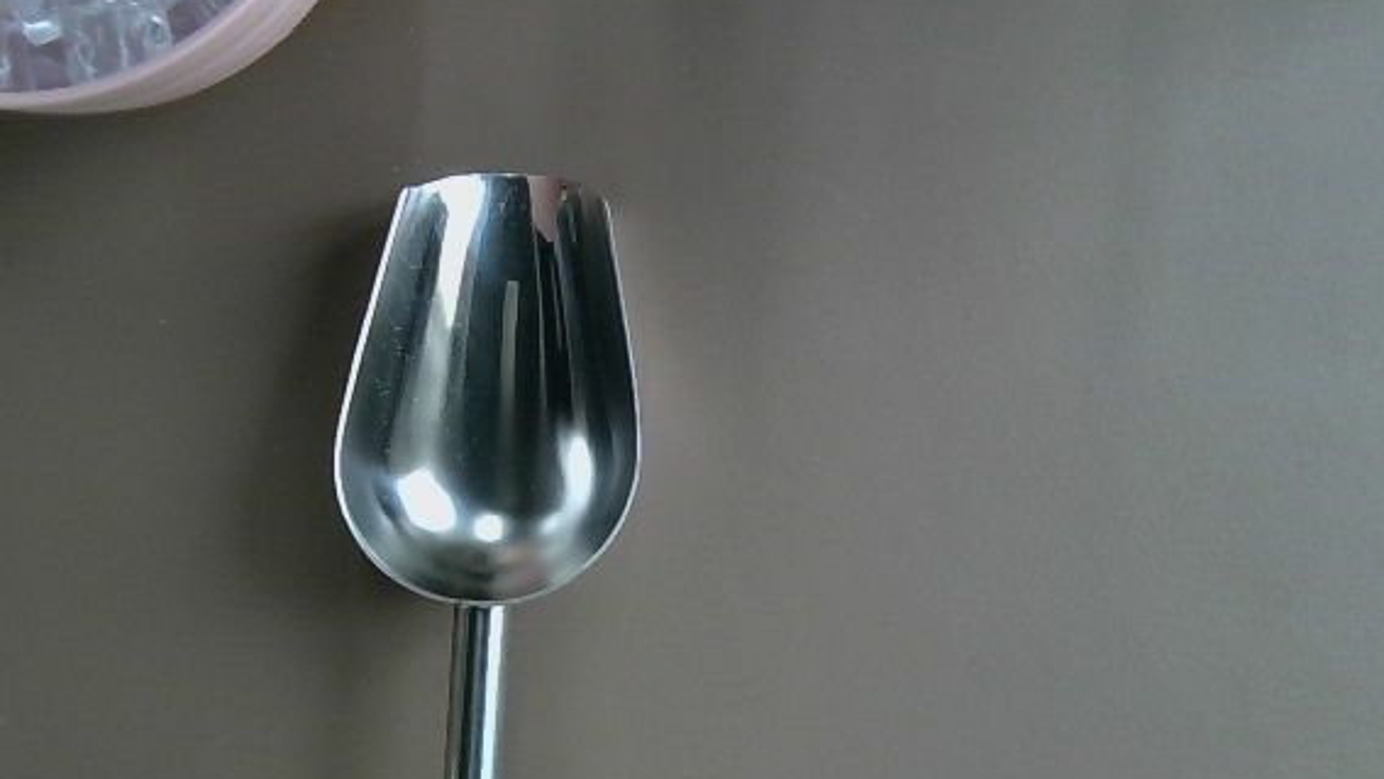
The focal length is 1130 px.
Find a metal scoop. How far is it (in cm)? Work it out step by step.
Pixel: (486, 457)
Opposite edges: (340, 504), (589, 562)
Apparent span = √((589 - 340)² + (562 - 504)²) = 256 px
Actual span ≈ 8.1 cm
Depth = focal length · actual span / apparent span = 1130 · 8.1 / 256 = 35.8 cm
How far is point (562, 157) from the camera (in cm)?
39.0
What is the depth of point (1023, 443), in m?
0.387
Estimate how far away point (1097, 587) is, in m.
0.388
